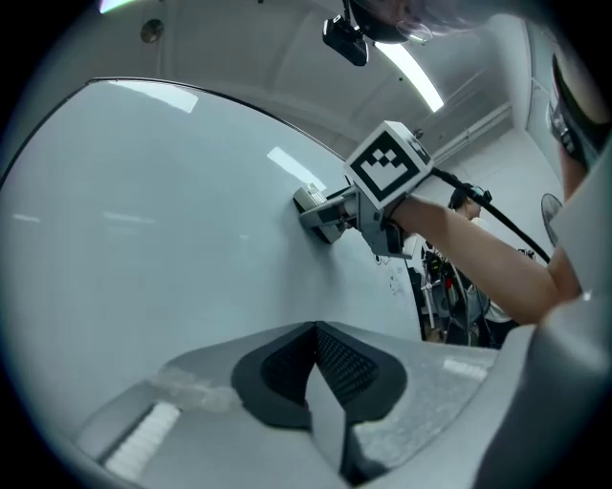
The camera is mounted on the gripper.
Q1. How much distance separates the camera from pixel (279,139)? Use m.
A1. 0.294

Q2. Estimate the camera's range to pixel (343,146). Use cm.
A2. 214.6

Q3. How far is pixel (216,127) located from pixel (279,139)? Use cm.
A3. 14.7

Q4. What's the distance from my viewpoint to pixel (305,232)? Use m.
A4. 0.249

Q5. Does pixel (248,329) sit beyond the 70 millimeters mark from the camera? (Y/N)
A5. Y

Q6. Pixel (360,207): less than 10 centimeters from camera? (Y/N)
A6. N

